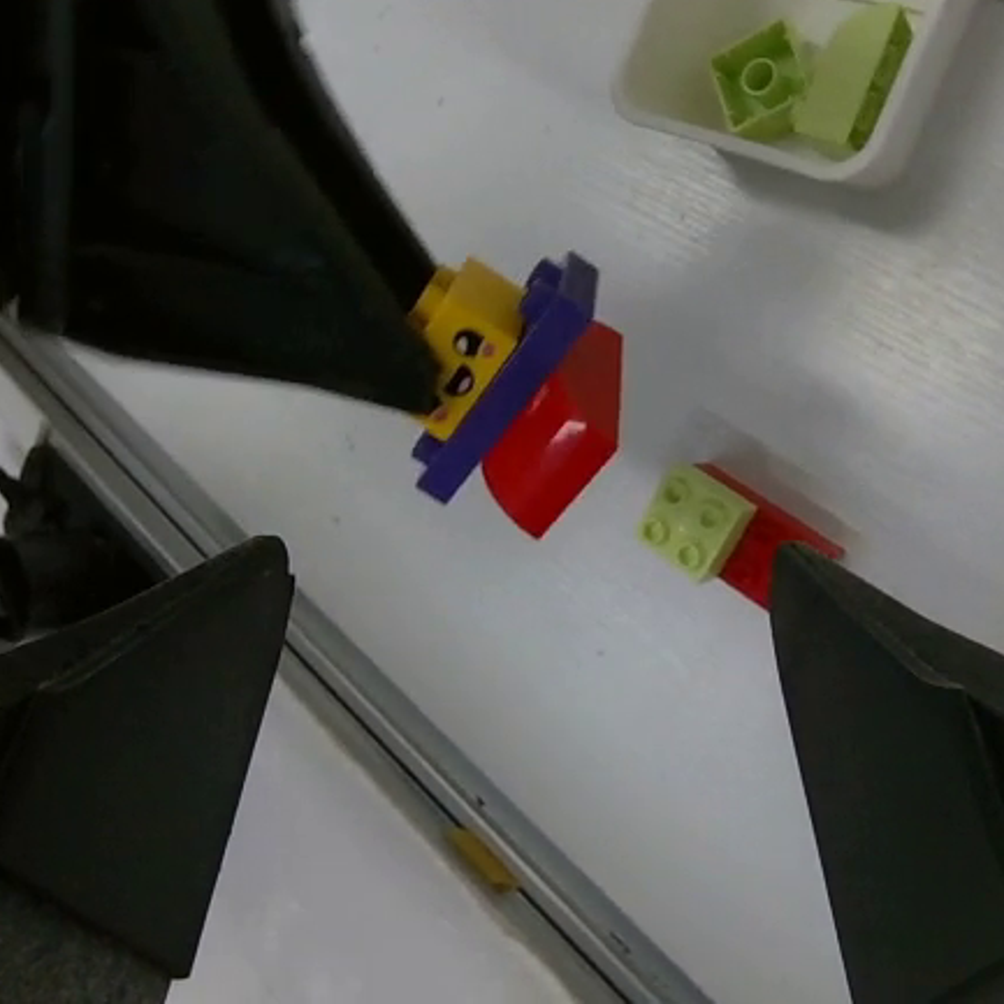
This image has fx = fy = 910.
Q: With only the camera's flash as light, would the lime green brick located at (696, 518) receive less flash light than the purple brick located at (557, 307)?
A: yes
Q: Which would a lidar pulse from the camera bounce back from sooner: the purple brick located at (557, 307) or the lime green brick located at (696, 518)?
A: the purple brick
